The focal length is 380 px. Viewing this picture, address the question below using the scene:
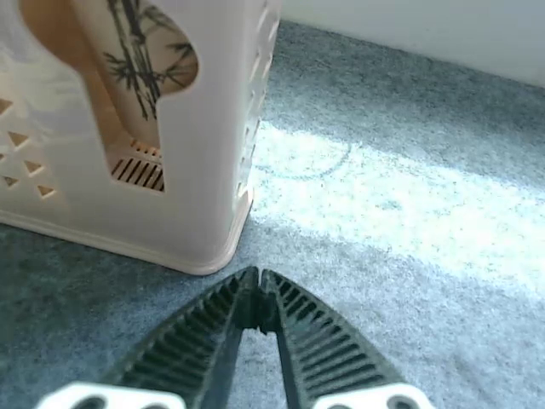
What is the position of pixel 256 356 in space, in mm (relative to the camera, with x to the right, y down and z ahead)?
(-11, 67, 171)

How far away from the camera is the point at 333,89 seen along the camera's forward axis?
0.314 metres

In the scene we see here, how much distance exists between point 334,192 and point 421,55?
220mm

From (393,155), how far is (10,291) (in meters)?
0.238

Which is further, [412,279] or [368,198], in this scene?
[368,198]

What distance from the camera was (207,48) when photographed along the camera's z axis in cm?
9.8

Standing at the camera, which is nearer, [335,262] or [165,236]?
[165,236]

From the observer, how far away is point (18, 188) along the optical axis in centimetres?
16.9

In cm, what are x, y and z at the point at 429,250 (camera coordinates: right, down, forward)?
(8.7, 2.6, 22.7)

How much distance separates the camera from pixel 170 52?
0.347 feet

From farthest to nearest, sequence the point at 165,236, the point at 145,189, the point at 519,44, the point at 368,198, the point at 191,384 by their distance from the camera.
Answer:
the point at 519,44, the point at 368,198, the point at 165,236, the point at 145,189, the point at 191,384

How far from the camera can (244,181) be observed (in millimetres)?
194

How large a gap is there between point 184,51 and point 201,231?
0.270 feet

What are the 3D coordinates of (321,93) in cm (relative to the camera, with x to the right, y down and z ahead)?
(3.1, -9.0, 30.9)

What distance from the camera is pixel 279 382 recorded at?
0.545 feet

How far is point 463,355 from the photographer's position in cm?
18.9

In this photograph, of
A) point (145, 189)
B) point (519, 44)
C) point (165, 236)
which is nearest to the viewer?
point (145, 189)

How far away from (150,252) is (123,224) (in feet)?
0.069

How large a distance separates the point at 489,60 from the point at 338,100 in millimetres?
183

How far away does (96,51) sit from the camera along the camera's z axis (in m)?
0.112

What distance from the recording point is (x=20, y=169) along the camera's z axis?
157 mm

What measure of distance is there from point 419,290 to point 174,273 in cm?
12.9

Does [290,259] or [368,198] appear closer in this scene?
[290,259]
